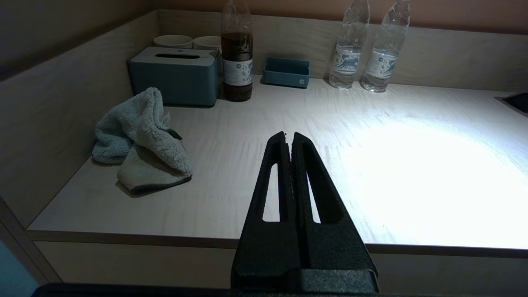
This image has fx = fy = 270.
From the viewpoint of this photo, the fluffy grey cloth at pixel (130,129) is 38.1 cm away.
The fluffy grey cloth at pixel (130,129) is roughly 11.0 cm across.
